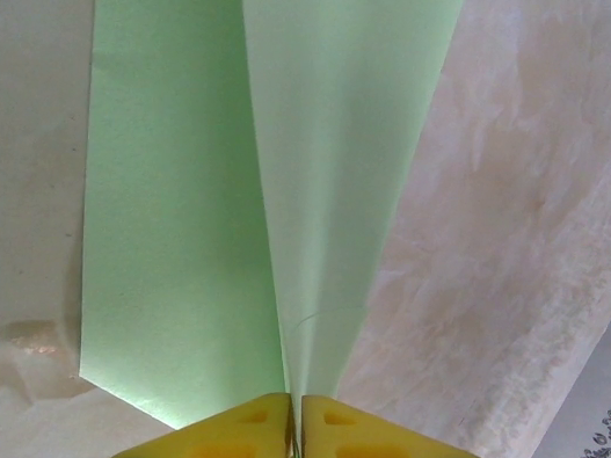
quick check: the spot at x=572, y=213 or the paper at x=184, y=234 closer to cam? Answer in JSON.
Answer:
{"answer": "paper at x=184, y=234"}
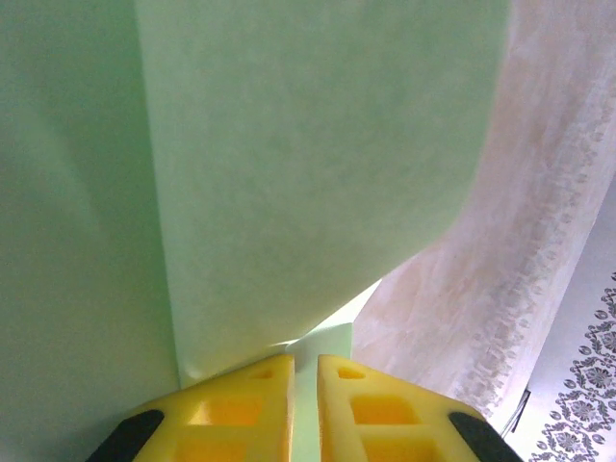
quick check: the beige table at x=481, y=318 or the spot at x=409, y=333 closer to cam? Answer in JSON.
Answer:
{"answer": "spot at x=409, y=333"}
